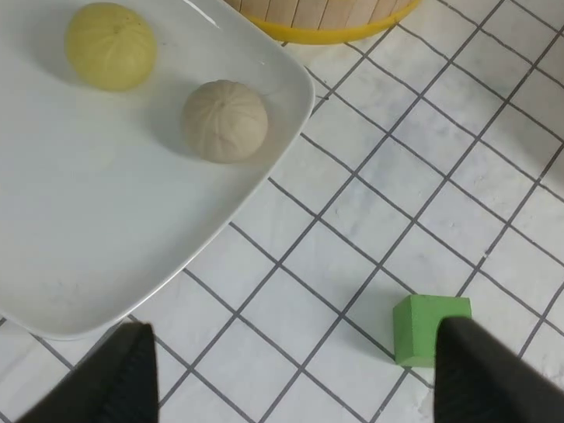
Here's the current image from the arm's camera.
Which direction, right or left, would the yellow bun at column 109, row 46 need to go to end up on the other side of the beige bun at column 224, row 121 as seen by the camera?
a) right
b) left
a)
Poking the beige bun at column 224, row 121 so it drifts away from the yellow bun at column 109, row 46: right or left side, as the camera sees it?
a) left
b) right
a)
